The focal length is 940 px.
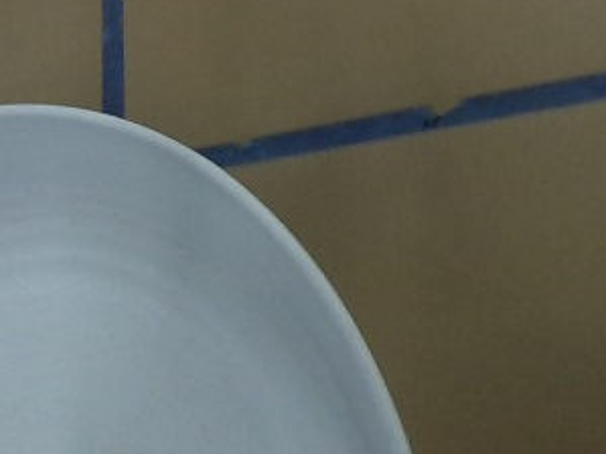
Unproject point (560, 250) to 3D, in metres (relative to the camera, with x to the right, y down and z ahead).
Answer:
(0.085, 0.008, 0.305)

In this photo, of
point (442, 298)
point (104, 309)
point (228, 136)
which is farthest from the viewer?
point (228, 136)

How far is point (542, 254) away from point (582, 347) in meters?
0.03

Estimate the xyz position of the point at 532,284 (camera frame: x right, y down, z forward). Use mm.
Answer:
(75, 19, 306)

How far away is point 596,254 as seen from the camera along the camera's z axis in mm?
301

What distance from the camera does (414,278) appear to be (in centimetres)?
31.9

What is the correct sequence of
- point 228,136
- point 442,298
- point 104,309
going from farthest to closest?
point 228,136
point 442,298
point 104,309

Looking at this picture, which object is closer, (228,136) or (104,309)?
(104,309)

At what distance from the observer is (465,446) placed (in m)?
0.30

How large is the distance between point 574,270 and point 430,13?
11.0cm

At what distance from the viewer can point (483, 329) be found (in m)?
0.31

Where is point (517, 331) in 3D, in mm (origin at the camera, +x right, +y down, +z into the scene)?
(70, 34, 304)

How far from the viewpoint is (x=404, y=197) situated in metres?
0.33

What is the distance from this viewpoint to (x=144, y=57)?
1.259 feet

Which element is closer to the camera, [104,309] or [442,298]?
[104,309]

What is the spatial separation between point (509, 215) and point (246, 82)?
11.7 cm

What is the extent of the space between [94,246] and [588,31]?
0.605 ft

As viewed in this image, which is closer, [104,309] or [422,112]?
[104,309]

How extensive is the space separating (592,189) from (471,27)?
0.247 ft

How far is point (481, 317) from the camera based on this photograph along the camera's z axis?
30.9cm

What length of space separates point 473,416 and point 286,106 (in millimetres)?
133

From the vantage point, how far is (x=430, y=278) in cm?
31.7

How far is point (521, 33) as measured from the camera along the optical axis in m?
0.33
